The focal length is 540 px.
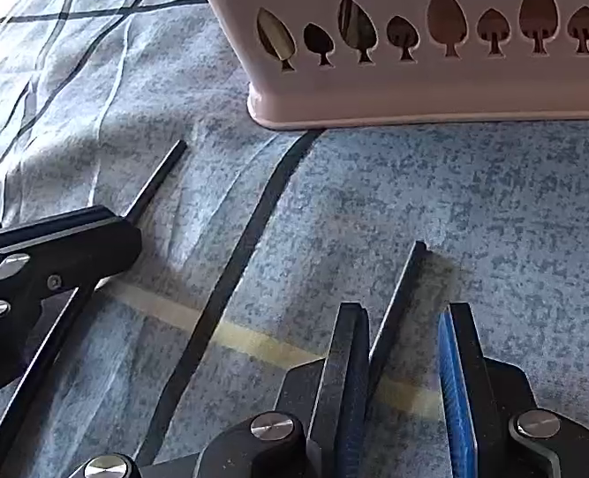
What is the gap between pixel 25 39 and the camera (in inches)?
13.05

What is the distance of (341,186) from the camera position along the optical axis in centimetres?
16.6

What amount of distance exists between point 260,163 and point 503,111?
82mm

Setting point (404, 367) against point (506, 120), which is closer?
point (404, 367)

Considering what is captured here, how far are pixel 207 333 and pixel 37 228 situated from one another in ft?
0.22

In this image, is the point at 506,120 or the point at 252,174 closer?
the point at 506,120

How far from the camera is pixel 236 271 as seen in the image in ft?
0.53

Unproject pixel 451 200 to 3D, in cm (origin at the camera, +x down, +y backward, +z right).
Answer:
(-1.1, -15.1, 4.5)

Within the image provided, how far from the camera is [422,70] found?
0.16m

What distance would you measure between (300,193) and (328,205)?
0.036 feet

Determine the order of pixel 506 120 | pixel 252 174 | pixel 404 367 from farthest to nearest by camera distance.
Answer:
1. pixel 252 174
2. pixel 506 120
3. pixel 404 367

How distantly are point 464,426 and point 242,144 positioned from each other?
13.7 cm

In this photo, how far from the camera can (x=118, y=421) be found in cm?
14.8

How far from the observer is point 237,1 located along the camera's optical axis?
0.16 m

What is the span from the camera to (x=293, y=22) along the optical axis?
159 millimetres

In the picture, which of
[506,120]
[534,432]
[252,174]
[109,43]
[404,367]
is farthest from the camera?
[109,43]

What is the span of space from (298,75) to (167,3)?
0.14 m

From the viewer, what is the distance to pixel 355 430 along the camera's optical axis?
0.298 ft

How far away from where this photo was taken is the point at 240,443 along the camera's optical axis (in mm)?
79

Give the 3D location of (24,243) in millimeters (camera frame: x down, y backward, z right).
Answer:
(3, -152, -83)

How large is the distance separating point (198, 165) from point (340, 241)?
6.6 cm

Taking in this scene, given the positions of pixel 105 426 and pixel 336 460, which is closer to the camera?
pixel 336 460

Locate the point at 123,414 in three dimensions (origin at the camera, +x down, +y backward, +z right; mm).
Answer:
(52, -149, -52)
